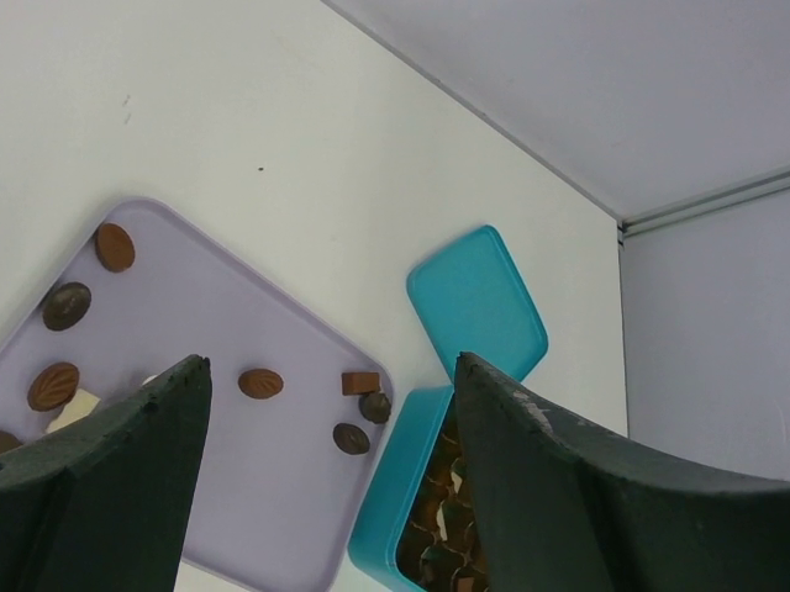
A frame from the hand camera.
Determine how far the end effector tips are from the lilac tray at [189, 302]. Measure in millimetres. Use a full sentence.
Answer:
The gap from the gripper tips to the lilac tray at [189, 302] is around 301 millimeters.
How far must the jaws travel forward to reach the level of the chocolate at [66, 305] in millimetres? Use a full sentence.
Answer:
Measured along the approach axis, the fingertips are short of the chocolate at [66, 305] by 142 millimeters.
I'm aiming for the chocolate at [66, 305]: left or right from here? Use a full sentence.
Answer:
In the photo, the chocolate at [66, 305] is found to the left of the gripper.
